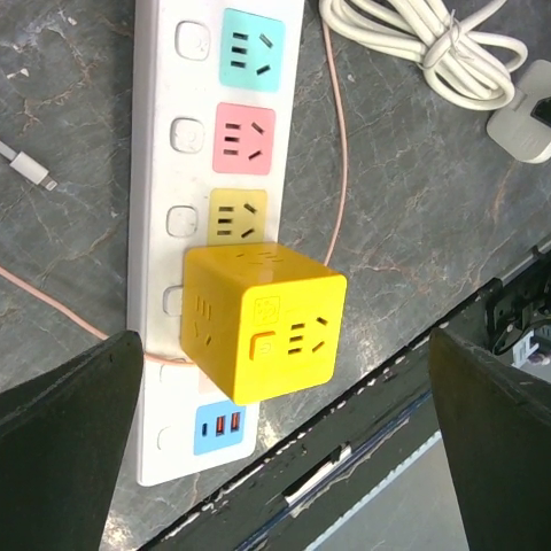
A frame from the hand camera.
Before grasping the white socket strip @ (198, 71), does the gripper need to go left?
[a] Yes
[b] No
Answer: [a]
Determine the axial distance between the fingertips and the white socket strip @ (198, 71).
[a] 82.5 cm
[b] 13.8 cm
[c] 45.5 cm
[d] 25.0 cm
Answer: [b]
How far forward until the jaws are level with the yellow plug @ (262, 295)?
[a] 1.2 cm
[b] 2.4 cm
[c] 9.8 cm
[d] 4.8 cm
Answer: [d]
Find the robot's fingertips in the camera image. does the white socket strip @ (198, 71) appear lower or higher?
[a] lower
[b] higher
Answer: [b]
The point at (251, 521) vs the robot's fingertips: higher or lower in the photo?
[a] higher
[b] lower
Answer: [b]
